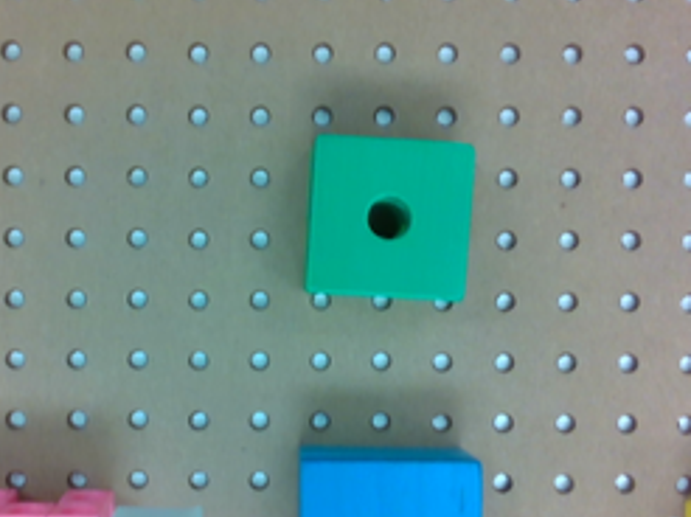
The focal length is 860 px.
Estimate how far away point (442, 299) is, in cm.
32.9
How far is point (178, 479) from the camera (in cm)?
36.0
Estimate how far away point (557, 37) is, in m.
0.353
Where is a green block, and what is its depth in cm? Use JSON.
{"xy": [389, 198], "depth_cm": 32.7}
